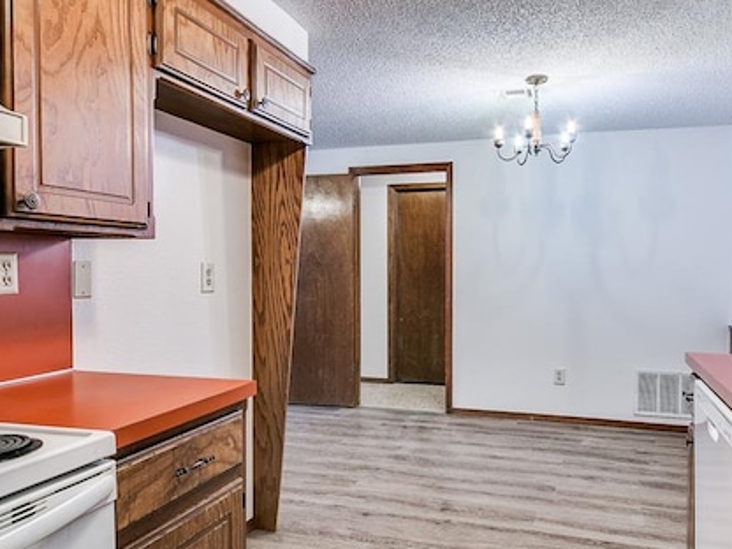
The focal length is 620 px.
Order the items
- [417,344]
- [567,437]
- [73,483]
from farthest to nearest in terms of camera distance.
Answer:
[417,344] > [567,437] > [73,483]

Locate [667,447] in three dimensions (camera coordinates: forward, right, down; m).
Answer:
(4.09, 2.04, 1.17)

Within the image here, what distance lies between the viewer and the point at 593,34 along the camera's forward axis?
2.70 m

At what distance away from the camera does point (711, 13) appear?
245cm

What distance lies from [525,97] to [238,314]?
2.20m

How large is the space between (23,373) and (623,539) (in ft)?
8.17

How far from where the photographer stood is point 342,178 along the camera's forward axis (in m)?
5.46

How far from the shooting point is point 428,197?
661cm

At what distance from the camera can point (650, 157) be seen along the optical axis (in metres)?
4.52

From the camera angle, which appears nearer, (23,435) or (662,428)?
(23,435)

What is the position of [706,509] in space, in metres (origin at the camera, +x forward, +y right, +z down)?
(1.90, 1.07, 0.74)

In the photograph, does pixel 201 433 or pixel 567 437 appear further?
pixel 567 437

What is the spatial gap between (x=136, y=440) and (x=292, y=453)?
2.90 metres

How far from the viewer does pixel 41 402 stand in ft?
5.06

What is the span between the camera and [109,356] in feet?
6.73

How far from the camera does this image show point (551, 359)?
189 inches

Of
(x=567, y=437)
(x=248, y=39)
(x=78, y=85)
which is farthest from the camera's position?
(x=567, y=437)

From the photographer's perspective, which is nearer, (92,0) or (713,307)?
(92,0)

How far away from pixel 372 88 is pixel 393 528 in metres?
2.37

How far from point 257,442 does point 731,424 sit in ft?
6.40

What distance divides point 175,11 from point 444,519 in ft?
8.12

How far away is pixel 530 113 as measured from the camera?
13.2 ft

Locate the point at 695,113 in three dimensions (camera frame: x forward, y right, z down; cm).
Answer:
(402, 222, -108)
